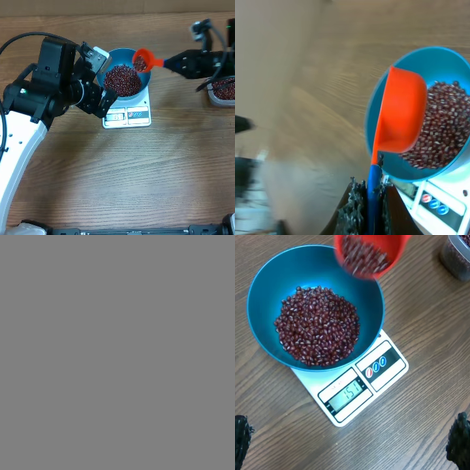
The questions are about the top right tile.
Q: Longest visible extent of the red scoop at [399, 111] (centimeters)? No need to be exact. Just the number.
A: 6
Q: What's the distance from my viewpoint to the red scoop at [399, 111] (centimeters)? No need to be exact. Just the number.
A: 13
